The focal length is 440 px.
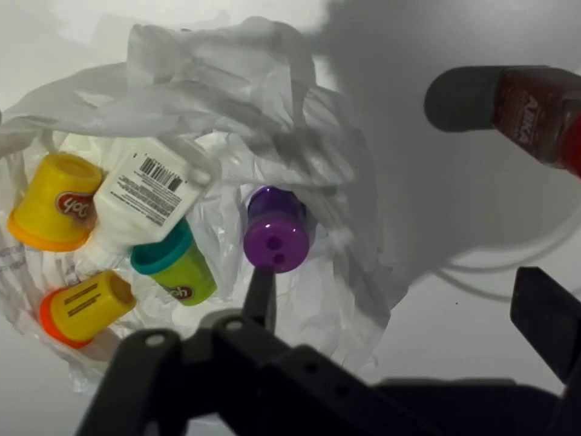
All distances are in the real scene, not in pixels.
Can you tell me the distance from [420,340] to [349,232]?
18.9 centimetres

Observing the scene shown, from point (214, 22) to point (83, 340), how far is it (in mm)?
262

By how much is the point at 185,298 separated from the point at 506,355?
1.076 feet

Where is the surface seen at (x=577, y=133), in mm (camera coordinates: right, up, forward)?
(147, 43, 222)

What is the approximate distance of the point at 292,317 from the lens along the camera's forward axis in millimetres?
384

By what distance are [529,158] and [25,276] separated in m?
0.40

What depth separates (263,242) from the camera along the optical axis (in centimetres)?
30.2

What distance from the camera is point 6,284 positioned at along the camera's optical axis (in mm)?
342

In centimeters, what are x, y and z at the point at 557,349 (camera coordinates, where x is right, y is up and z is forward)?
(7.9, -3.9, 12.7)

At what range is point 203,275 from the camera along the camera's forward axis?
349 mm

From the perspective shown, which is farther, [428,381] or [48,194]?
[428,381]

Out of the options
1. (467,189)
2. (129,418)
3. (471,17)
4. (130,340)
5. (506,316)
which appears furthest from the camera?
(506,316)

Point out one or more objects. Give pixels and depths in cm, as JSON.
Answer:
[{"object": "white bottle", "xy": [147, 188], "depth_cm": 30.5}, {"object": "green tub", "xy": [189, 273], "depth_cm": 33.8}, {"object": "purple jar", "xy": [275, 236], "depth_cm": 30.0}]

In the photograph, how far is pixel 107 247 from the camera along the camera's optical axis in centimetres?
33.2

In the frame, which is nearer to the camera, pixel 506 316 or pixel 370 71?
pixel 370 71

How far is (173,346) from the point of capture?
0.348 ft

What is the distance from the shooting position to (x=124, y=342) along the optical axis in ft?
0.36

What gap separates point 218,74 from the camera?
0.29 m
